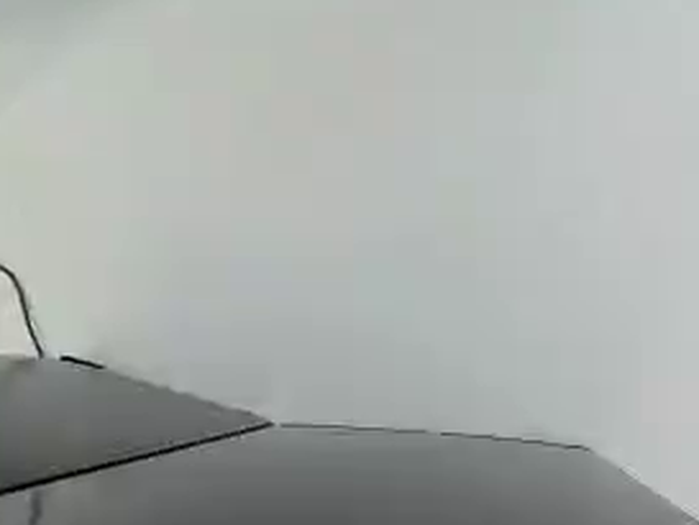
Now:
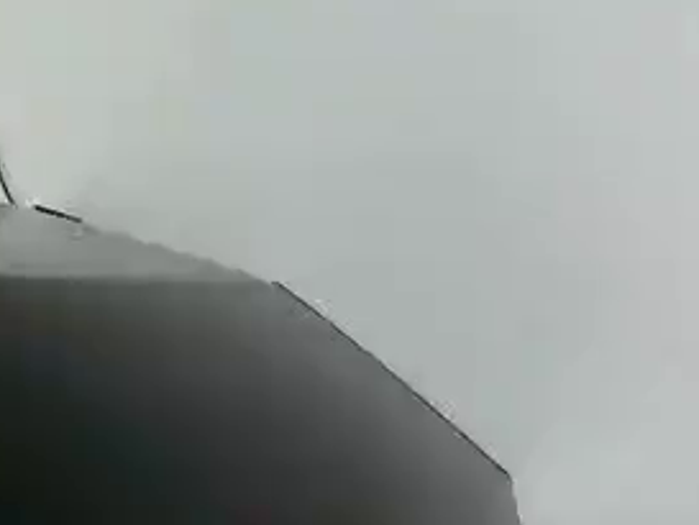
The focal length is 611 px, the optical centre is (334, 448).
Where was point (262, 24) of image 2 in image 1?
[272, 193]
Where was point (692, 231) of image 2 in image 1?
[687, 371]
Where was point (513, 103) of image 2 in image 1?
[506, 258]
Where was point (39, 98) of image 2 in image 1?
[68, 258]
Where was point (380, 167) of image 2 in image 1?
[384, 316]
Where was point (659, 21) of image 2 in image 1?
[638, 185]
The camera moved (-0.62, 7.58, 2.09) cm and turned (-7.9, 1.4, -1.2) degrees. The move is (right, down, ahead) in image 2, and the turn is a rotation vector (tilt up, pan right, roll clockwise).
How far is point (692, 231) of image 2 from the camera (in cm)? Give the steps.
Match in image 1: (687, 371)
Lens distortion: small
Corrected for the turn = (687, 371) rotated by (7.9, -1.4, 1.2) degrees = (679, 293)
Shift in y = 293 - 231 = 62 px
Pixels from centre = 293 - 448 = -155 px
Depth = (focal length * move down - pixels from centre * move ahead) / shift = (611 * 7.58 - (-155) * 2.09) / 62 = (4631.38 - (-323.95)) / 62 = 4955.33 / 62 = 79.9 cm
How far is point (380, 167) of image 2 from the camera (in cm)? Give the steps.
Match in image 1: (384, 316)
Lens distortion: small
Corrected for the turn = (384, 316) rotated by (7.9, -1.4, 1.2) degrees = (374, 226)
Shift in y = 226 - 167 = 59 px
Pixels from centre = 226 - 448 = -222 px
Depth = (focal length * move down - pixels from centre * move ahead) / shift = (611 * 7.58 - (-222) * 2.09) / 59 = (4631.38 - (-463.98)) / 59 = 5095.36 / 59 = 86.4 cm
